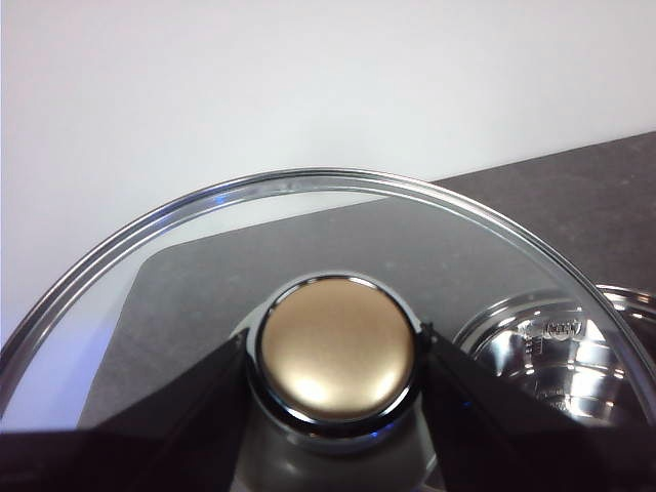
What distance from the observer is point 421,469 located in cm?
11.5

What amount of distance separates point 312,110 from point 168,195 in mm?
297

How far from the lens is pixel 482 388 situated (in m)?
0.09

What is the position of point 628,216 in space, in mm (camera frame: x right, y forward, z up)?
(438, 700, 45)

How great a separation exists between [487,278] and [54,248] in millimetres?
763

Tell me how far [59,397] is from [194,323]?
0.751 feet

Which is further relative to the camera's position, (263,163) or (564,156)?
(564,156)

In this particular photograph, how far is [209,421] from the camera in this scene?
91 mm

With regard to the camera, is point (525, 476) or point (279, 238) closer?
point (525, 476)

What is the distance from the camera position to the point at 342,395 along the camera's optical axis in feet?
0.31

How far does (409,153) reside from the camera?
0.84 metres

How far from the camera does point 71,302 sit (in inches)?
5.68

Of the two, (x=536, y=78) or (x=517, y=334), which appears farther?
(x=536, y=78)

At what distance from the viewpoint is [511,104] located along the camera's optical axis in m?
0.81

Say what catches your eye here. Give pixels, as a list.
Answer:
- lid (308,195)

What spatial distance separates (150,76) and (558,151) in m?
0.72

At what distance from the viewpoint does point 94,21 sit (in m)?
0.66

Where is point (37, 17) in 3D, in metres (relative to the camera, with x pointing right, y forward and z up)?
(-0.415, 0.645, 0.318)
